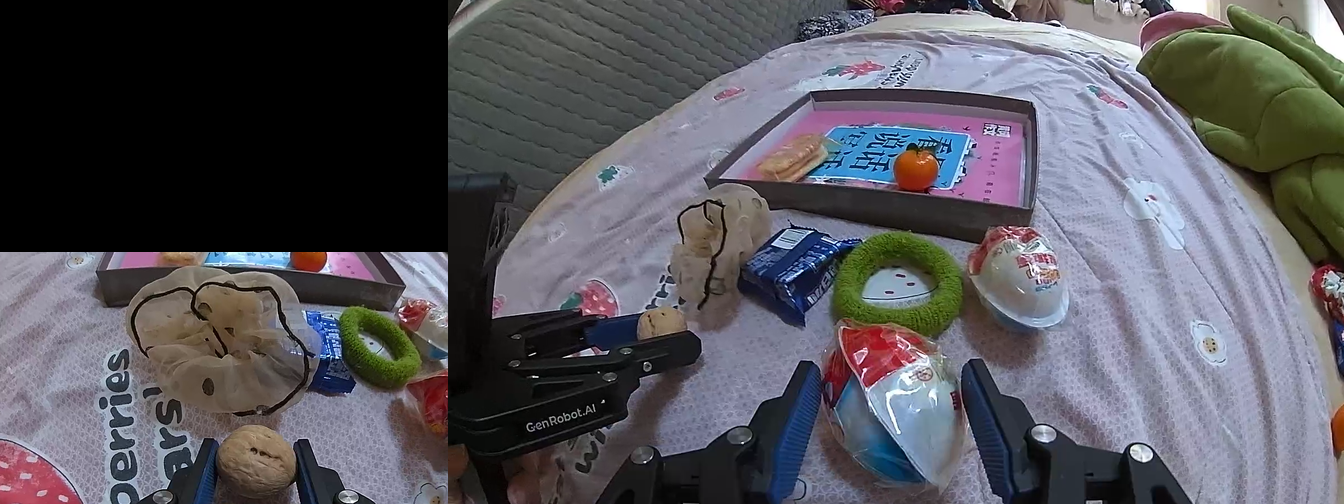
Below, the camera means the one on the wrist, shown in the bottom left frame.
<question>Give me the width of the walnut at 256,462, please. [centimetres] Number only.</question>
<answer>3.2</answer>
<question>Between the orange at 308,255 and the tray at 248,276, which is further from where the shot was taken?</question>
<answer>orange</answer>
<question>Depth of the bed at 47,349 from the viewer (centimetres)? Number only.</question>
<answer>15.0</answer>
